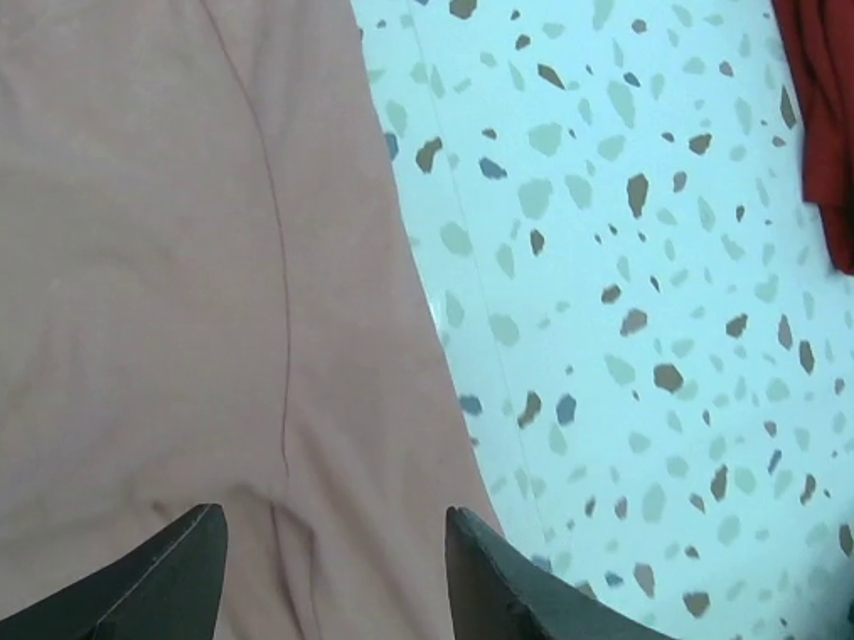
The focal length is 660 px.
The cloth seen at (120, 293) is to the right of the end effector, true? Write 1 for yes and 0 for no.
0
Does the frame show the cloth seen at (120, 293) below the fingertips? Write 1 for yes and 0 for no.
0
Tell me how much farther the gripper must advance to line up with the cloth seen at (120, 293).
About 0.130 m
